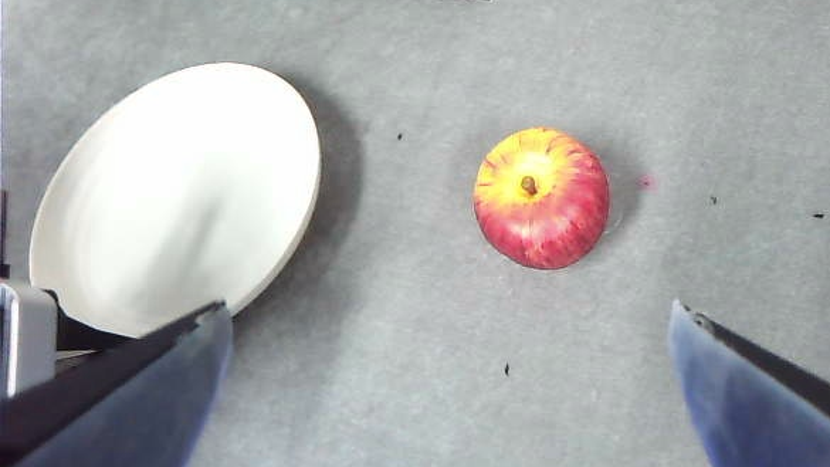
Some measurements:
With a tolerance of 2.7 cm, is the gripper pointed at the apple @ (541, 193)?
no

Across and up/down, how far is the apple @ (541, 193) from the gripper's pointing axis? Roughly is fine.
right by 4 cm, then down by 4 cm

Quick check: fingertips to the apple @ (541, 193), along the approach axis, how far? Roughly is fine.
18 cm

